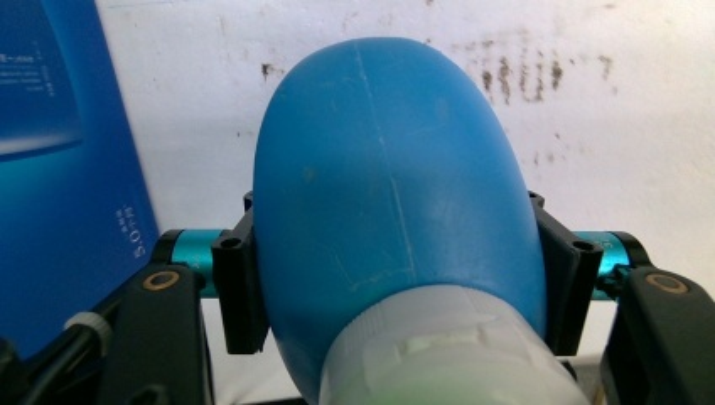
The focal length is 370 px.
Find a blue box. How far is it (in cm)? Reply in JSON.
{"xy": [78, 223], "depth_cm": 16.9}
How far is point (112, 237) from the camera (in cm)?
19.3
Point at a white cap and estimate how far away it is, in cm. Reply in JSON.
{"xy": [440, 346], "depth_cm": 5.3}
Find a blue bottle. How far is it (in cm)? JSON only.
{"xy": [393, 211], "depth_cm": 7.4}
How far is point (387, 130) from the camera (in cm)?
7.8
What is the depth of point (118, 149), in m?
0.205
